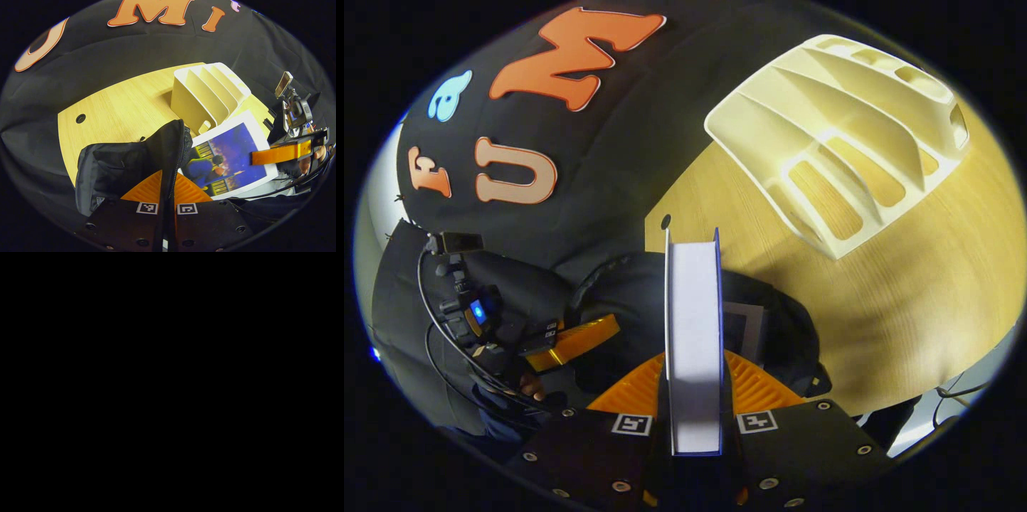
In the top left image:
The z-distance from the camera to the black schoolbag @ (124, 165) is 28.6 centimeters.
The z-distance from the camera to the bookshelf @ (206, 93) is 38.1 centimeters.
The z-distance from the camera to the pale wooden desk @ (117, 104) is 48.1 centimeters.
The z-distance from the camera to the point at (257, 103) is 57.0 centimeters.
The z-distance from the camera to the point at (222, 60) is 74.8 centimeters.
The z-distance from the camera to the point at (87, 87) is 44.4 centimeters.
